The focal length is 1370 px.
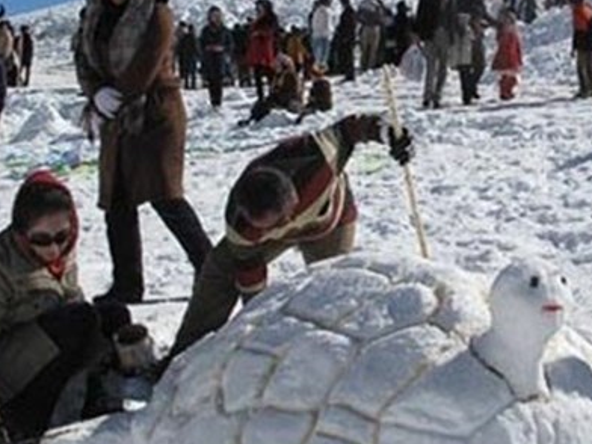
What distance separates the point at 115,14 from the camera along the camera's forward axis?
19.8ft

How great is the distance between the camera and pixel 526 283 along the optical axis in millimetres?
3888

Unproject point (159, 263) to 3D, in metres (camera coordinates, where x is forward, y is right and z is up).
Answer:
(7.69, -0.76, -0.23)

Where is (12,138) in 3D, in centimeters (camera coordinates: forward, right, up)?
(1709, -348, 103)

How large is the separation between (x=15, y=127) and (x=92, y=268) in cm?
1114

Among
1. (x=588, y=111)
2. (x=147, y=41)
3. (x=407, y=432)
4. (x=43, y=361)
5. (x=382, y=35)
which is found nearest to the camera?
(x=407, y=432)

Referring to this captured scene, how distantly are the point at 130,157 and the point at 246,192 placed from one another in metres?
1.28

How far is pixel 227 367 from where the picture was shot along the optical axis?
4.24 meters

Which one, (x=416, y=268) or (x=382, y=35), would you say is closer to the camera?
(x=416, y=268)

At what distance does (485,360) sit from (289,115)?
439 inches

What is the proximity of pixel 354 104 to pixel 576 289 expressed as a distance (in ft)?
33.6

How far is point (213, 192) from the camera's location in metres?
10.7

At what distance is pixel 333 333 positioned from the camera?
4.11m

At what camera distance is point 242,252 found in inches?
200

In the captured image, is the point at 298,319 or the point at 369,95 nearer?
the point at 298,319

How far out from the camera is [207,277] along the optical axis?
206 inches

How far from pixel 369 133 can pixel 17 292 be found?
1.49 meters

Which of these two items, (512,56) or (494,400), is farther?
(512,56)

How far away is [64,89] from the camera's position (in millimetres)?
24505

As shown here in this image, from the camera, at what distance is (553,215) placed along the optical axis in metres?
8.39

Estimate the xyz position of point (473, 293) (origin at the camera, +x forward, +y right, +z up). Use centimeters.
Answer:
(425, 55, -22)

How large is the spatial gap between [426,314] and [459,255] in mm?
3261

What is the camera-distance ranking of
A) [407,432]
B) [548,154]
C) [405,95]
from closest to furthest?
[407,432], [548,154], [405,95]
